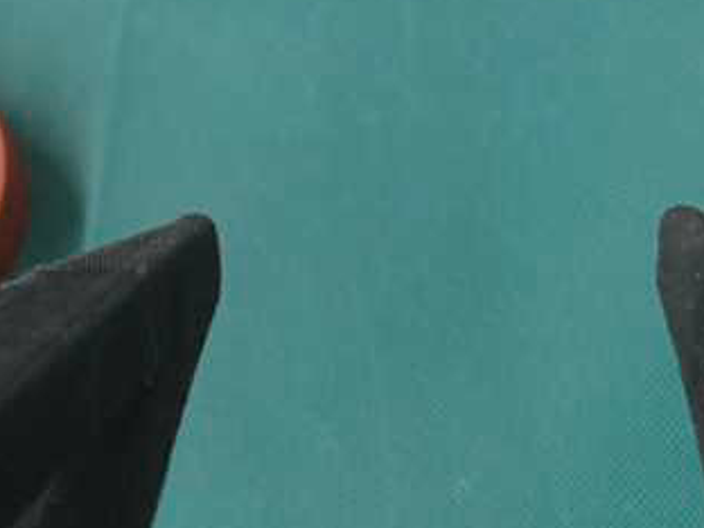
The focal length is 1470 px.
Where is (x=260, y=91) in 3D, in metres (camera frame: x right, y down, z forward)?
(-0.020, -0.039, 0.329)

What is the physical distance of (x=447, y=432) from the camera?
300 mm

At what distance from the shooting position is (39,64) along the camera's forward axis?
0.335 m

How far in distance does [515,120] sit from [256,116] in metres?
0.058

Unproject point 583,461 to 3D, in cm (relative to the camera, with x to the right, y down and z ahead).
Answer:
(4.7, 4.0, 29.6)

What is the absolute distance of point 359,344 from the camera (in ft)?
1.009

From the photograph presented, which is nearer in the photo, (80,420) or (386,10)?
(80,420)

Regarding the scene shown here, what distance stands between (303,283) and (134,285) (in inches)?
7.09

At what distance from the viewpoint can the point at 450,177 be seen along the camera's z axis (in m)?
0.319

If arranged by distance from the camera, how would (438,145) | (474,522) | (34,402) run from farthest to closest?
(438,145), (474,522), (34,402)

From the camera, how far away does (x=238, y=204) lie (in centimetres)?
32.0

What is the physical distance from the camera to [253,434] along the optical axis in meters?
0.303

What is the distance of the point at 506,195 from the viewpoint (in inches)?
12.45

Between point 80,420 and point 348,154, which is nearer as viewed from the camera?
point 80,420

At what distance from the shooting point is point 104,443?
0.131 metres

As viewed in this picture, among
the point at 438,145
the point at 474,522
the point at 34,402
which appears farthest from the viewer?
the point at 438,145

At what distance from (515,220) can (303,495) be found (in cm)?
7.3

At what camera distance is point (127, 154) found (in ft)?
1.069

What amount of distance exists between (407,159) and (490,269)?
0.031 metres

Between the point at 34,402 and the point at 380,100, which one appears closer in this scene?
the point at 34,402

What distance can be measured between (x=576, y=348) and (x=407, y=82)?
0.235 ft

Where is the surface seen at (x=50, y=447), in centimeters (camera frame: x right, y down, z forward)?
(-2.3, 1.4, 11.4)
